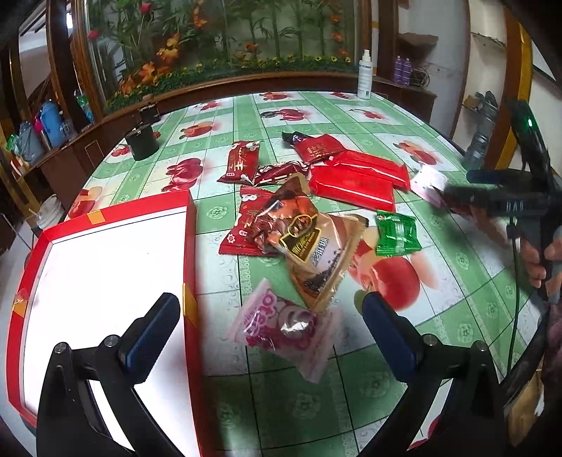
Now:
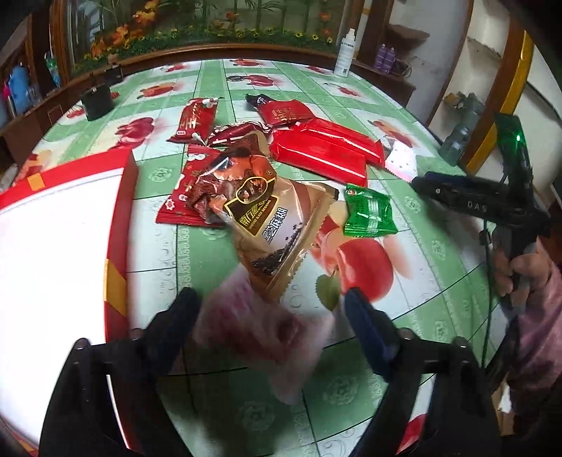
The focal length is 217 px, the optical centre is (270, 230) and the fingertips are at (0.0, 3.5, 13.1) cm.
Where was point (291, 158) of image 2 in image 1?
[327, 192]
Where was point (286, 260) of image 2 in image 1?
[329, 279]
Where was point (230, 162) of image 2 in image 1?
[280, 204]
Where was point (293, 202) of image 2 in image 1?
[332, 232]
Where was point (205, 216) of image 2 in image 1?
[263, 248]
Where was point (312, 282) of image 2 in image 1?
[351, 296]
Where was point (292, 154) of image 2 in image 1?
[329, 188]
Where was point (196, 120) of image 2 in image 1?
[243, 163]
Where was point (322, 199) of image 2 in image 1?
[356, 228]
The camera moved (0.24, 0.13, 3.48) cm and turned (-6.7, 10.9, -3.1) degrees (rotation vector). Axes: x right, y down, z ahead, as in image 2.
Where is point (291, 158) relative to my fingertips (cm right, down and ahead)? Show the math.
Same point in image 1: (327, 192)
Lens distortion: too large to triangulate
Depth ≈ 19.2 cm
Right of the camera ≈ 1.9 cm
Down from the camera ≈ -6.6 cm
From the fingertips = (right, down, depth) - fingertips = (1.9, -6.6, 19.2) - (0.0, 3.5, 13.1) = (1.9, -10.1, 6.1) cm
Between the fingers? no
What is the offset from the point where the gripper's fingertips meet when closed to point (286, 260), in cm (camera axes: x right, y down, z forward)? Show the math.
Same point in image 1: (329, 279)
Lens distortion: small
Without the rotation = (329, 279) rotated by (6.7, -10.9, 3.1) degrees = (284, 254)
Disparity in y = 254 - 260 = -6 px, too small to triangulate
Depth ≈ 12.3 cm
Right of the camera = (x - centre x) * depth / focal length = (286 - 270) * 12.3 / 217 = 0.9 cm
Down from the camera = (y - centre y) * depth / focal length = (260 - 230) * 12.3 / 217 = 1.7 cm
From the fingertips = (right, down, depth) - fingertips = (0.9, 1.7, 12.3) - (0.0, 3.5, 13.1) = (0.9, -1.8, -0.8) cm
Between the fingers? no
